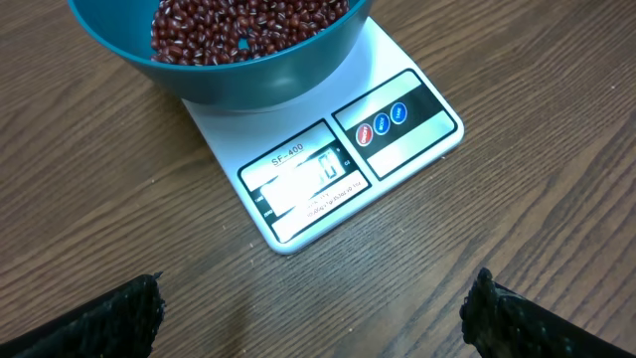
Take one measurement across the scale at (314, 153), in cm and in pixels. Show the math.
Actual size ≈ 15.1 cm
Opposite edges: (230, 182), (419, 69)
Size in the image = √((419 - 230)² + (182 - 69)²) = 220 px
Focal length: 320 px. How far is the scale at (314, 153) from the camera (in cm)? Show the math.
Distance from the camera = focal length · actual size / size in the image = 320 · 15.1 / 220 = 22.0 cm
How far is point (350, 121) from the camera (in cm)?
21.5
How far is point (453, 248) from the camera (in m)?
0.202
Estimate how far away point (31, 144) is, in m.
0.246
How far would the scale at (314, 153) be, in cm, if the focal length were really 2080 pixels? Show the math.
Distance from the camera = focal length · actual size / size in the image = 2080 · 15.1 / 220 = 142.8 cm
